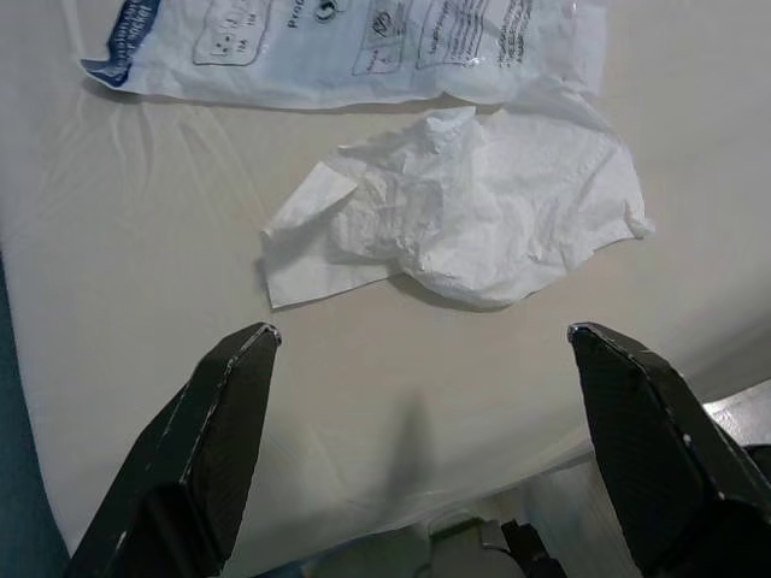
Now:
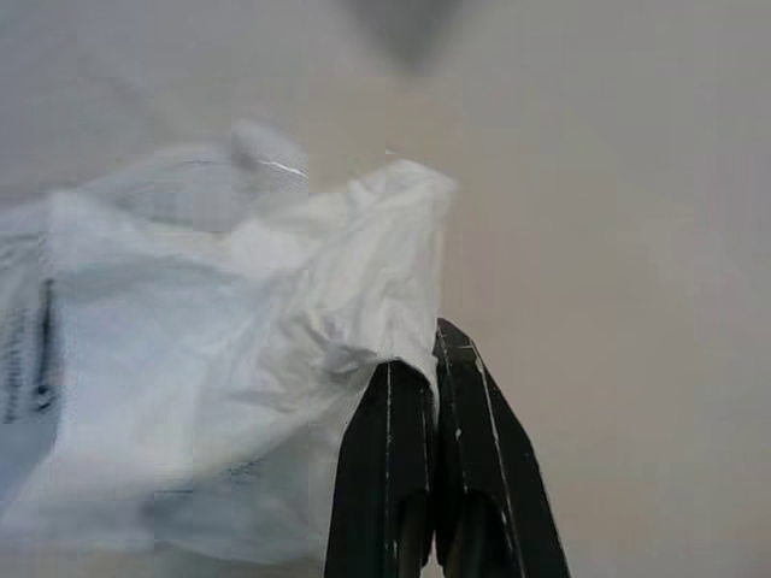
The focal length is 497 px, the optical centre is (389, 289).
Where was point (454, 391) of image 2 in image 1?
on the gripper
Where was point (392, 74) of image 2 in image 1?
out of view
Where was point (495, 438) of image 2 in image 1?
on the gripper
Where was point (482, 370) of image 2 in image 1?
on the gripper
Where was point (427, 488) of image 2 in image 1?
on the gripper
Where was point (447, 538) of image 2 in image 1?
on the gripper
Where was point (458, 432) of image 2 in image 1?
on the gripper
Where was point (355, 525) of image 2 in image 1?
on the gripper
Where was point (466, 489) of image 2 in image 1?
on the gripper
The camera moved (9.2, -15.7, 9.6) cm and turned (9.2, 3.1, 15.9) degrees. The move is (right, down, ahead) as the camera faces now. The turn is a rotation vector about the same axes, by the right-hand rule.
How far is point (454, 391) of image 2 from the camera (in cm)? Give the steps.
Same point in image 1: it moves with the camera, so can't triangulate
Estimated depth ~ 7.5 cm
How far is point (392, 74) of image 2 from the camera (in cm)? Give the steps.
Same point in image 1: out of view, so can't triangulate
Estimated depth ~ 19.3 cm
